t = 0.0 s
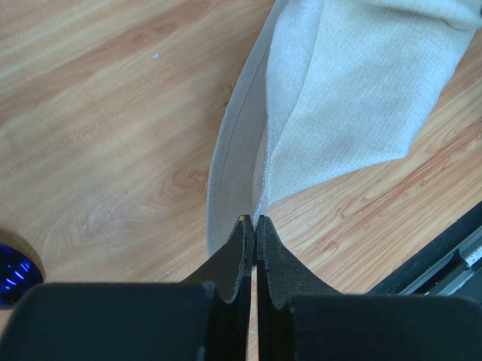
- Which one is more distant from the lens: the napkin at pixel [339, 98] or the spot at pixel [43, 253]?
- the napkin at pixel [339, 98]
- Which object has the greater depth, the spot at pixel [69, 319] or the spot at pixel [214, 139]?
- the spot at pixel [214, 139]
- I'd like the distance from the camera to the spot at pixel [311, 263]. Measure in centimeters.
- 26.5 cm
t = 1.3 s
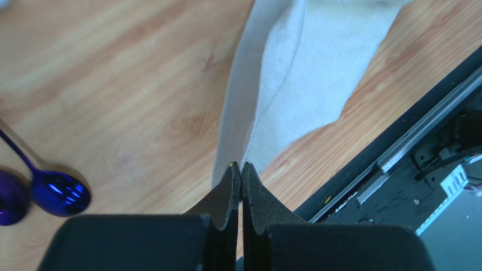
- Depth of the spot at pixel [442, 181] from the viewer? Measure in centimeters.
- 37.2 cm
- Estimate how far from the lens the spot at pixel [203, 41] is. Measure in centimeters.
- 27.2 cm
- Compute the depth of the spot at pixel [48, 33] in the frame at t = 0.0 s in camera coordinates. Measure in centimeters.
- 20.8 cm
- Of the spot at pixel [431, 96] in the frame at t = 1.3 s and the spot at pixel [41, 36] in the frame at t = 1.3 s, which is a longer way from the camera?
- the spot at pixel [431, 96] in the frame at t = 1.3 s
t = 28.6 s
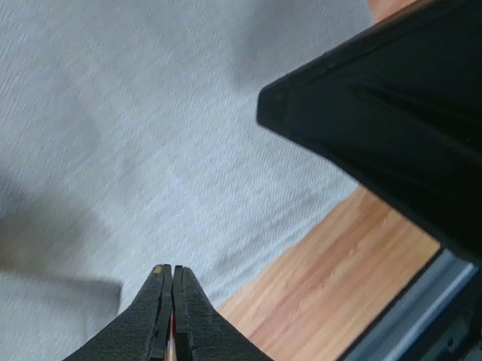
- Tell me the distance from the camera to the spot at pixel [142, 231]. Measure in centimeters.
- 18.4 cm
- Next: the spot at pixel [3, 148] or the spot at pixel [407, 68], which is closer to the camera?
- the spot at pixel [407, 68]
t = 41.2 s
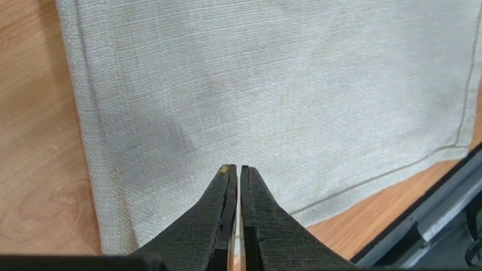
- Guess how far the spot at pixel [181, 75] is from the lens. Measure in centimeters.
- 18.6 cm
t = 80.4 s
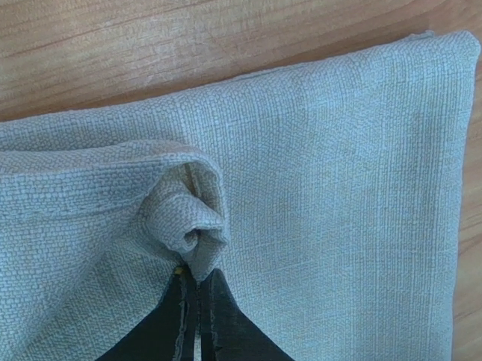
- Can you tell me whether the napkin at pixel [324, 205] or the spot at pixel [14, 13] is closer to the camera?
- the spot at pixel [14, 13]
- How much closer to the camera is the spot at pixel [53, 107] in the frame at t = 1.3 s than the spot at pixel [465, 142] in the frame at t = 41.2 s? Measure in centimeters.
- 8.1 cm
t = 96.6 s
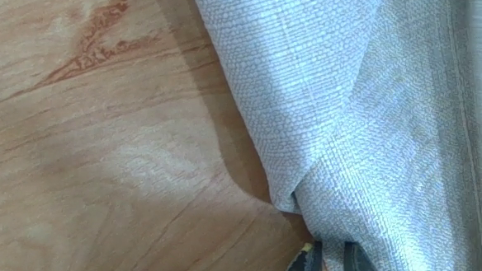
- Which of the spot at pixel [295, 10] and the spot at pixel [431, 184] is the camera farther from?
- the spot at pixel [431, 184]
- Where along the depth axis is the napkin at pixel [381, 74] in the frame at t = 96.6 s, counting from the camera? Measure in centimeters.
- 14.8 cm
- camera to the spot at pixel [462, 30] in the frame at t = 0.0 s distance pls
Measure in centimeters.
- 25.6 cm
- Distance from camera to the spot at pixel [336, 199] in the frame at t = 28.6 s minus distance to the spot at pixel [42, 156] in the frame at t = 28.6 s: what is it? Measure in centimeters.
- 8.9 cm
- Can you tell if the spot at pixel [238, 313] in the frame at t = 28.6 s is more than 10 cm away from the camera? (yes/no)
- yes
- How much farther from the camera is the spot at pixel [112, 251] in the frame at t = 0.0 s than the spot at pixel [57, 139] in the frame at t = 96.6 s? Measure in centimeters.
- 11.4 cm
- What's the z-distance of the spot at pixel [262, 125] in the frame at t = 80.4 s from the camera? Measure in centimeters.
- 14.3 cm
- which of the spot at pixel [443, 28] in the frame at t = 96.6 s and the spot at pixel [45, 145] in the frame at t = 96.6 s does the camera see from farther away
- the spot at pixel [443, 28] in the frame at t = 96.6 s
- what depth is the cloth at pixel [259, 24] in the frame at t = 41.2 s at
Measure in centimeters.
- 19.7 cm
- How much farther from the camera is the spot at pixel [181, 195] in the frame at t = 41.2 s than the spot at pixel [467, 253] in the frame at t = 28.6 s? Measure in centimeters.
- 8.7 cm
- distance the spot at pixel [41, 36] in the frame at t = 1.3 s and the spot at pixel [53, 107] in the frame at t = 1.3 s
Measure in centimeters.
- 6.6 cm
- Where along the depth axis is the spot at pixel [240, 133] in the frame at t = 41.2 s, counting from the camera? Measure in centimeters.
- 21.5 cm
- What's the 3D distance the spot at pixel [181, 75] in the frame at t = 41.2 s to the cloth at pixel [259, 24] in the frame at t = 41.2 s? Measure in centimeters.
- 4.2 cm
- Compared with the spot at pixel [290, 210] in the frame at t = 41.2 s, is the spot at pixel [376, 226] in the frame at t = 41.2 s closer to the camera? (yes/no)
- no
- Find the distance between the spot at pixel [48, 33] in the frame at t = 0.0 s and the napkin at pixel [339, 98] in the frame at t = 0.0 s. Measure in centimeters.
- 20.3 cm
